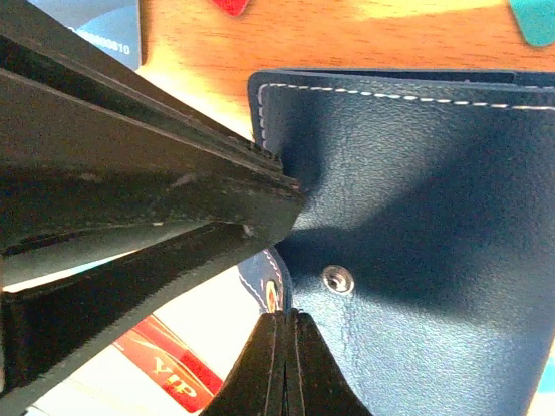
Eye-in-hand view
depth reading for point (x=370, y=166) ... 8.3 cm
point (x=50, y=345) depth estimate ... 7.0 cm
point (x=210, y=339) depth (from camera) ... 17.9 cm
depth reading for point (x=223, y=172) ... 6.8 cm
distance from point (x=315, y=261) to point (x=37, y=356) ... 6.2 cm
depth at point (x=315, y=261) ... 10.1 cm
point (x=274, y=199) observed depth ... 8.1 cm
